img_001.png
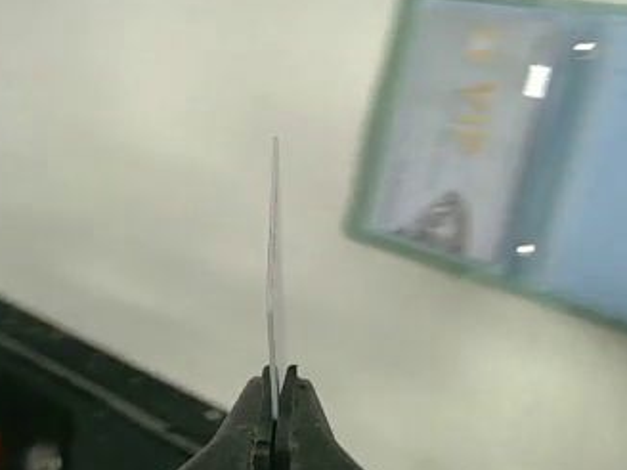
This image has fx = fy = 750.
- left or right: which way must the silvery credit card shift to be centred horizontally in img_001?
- left
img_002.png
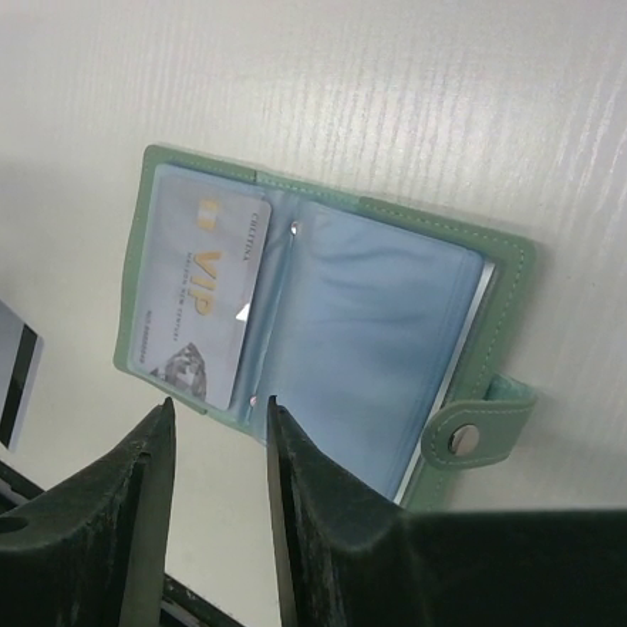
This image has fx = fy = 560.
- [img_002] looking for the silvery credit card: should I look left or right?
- left
